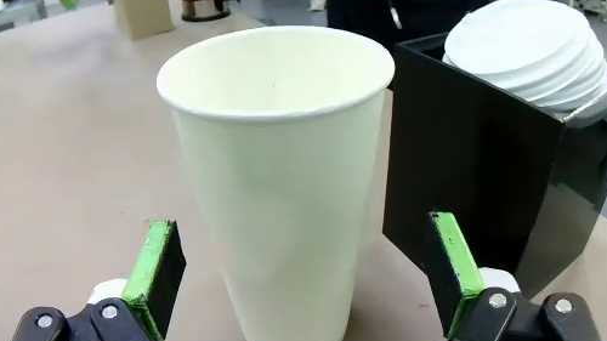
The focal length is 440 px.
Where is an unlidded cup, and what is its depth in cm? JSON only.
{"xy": [274, 178], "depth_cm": 14.1}
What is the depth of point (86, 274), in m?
0.280
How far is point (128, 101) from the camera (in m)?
0.530
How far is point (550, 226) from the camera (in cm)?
18.9
